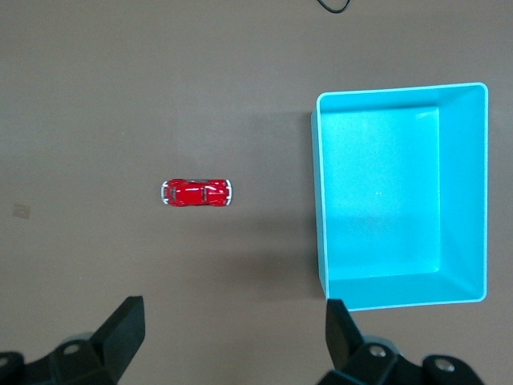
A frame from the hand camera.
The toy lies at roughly 51.6 centimeters from the camera.
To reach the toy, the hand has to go left.
